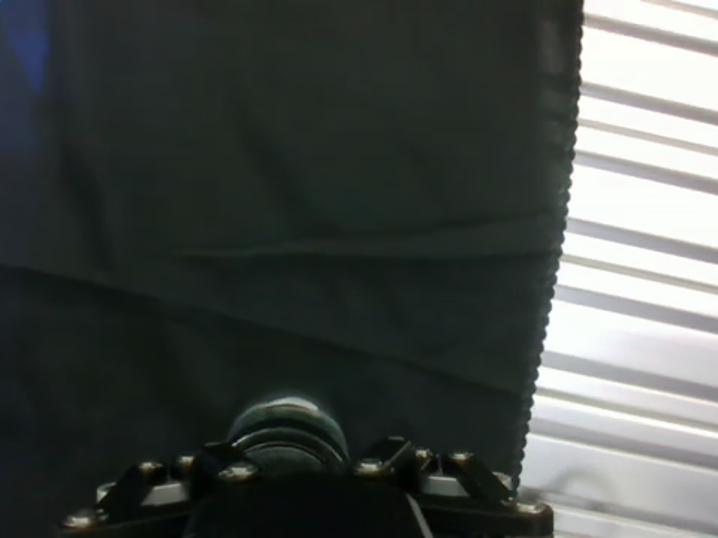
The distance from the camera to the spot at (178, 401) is 15 inches.
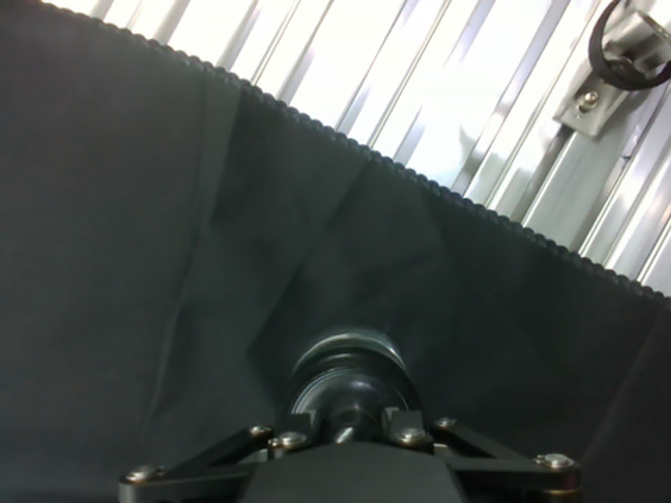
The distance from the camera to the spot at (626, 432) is 15 inches.
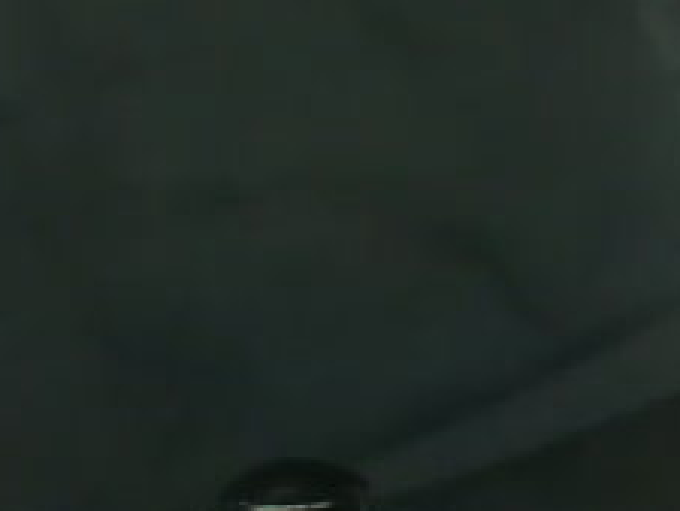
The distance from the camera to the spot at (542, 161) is 15 inches.
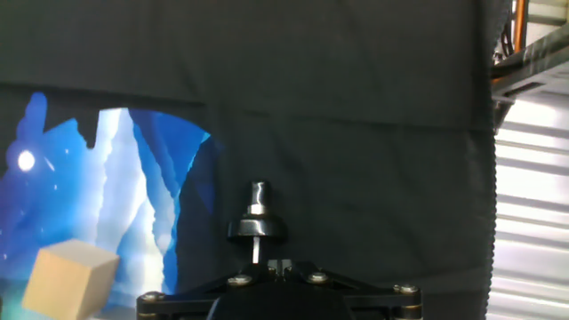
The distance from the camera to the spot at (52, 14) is 18 inches.
